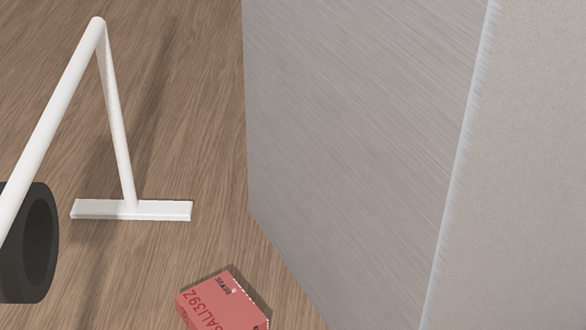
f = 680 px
Judging by eye, pixel <571, 280> is 66.1 cm from the camera.
The distance from the camera to pixel <367, 4> is 51.2 cm.
Judging by eye, pixel <333, 293> is 74.2 cm from the camera.
Pixel <27, 249> lies at roughly 62.5 cm from the camera.
The z-distance from the camera to pixel <97, 82> is 117.9 cm.
